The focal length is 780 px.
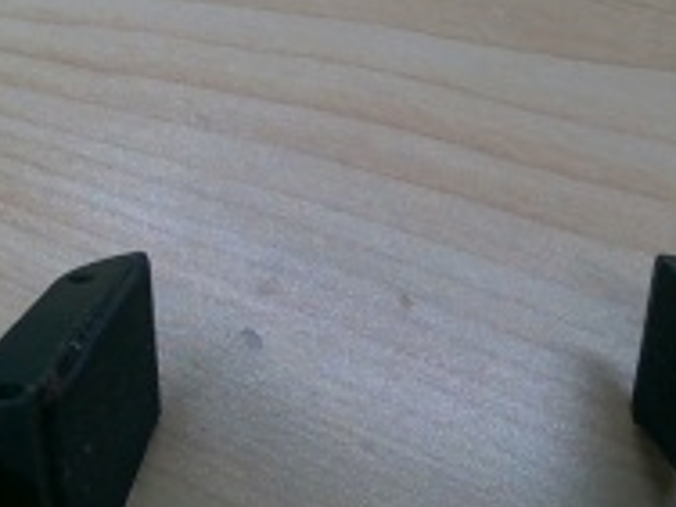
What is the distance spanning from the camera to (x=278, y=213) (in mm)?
120

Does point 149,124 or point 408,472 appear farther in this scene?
point 149,124

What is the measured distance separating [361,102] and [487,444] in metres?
0.060

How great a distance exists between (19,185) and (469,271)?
7.1cm

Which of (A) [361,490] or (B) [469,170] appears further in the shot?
(B) [469,170]

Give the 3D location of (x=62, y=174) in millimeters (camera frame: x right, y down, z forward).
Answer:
(-44, -12, 124)

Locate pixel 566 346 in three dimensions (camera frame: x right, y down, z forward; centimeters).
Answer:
(3.2, 1.3, 10.9)

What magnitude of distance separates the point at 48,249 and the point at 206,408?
0.036 meters

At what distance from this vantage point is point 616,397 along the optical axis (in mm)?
105

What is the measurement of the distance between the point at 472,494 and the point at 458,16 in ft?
0.280

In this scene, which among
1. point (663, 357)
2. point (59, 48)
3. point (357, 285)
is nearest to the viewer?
point (663, 357)

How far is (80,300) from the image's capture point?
3.08 inches

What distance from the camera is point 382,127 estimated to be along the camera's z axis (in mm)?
129

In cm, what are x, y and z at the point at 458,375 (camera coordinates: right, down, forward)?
(1.6, 1.7, 10.7)

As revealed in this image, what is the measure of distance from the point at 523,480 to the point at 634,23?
8.7 cm

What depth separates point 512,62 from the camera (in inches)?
5.37

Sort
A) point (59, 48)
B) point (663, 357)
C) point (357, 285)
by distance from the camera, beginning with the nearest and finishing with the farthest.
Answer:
point (663, 357)
point (357, 285)
point (59, 48)

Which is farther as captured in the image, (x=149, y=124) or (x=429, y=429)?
(x=149, y=124)

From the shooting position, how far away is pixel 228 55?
0.137m

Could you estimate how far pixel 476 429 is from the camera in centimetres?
10.3

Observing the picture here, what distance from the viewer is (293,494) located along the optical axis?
99mm

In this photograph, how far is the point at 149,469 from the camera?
0.100 m

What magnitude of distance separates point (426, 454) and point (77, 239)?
0.061 m
